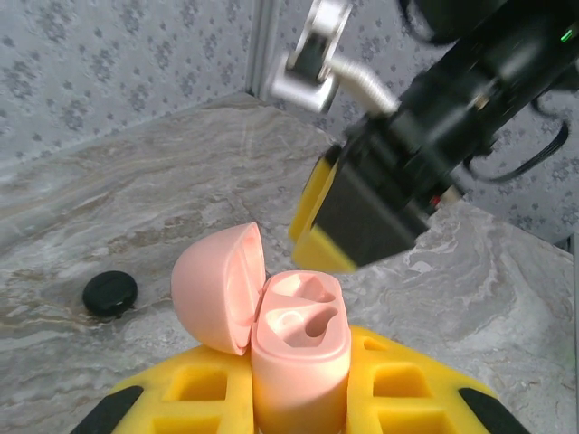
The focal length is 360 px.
* **the surface at [363, 178] depth estimate:** 184 mm
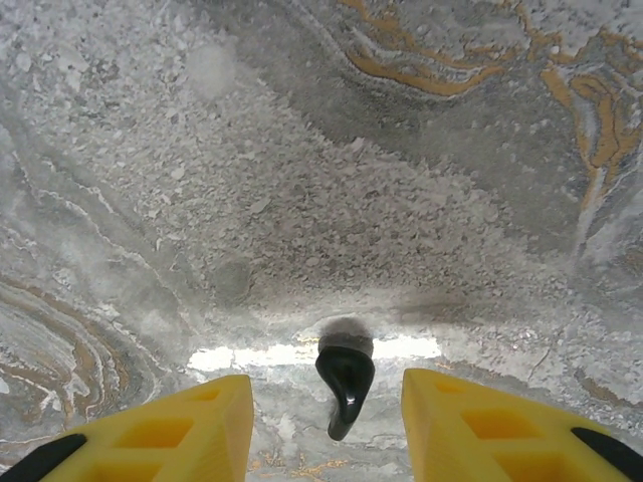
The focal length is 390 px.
* **the surface at [85, 451] depth estimate:** 60 mm
